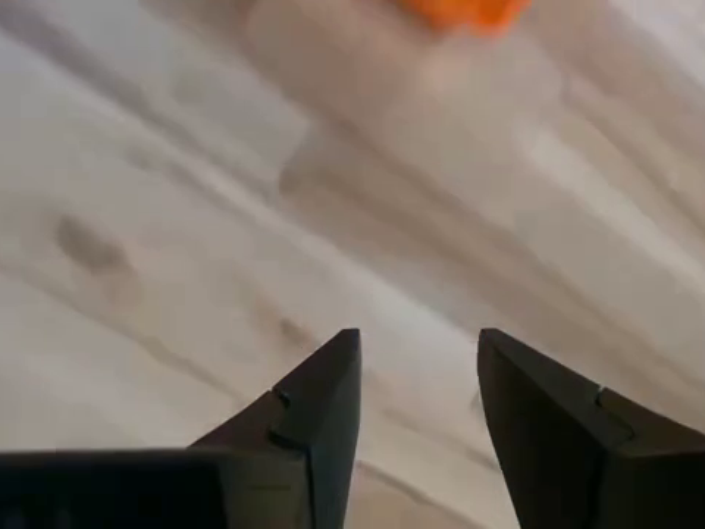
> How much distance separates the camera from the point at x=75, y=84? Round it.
Estimated at 22 cm.
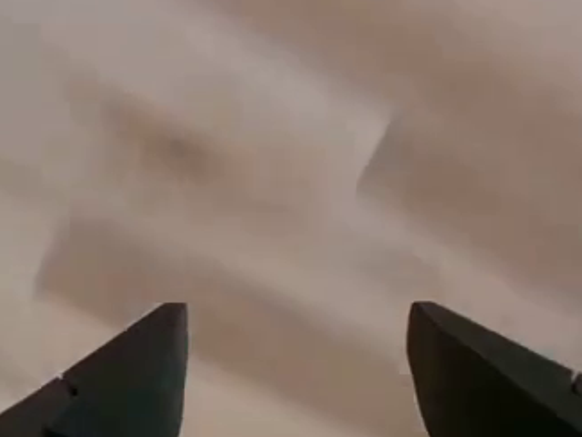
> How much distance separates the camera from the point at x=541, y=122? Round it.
Estimated at 25 cm.
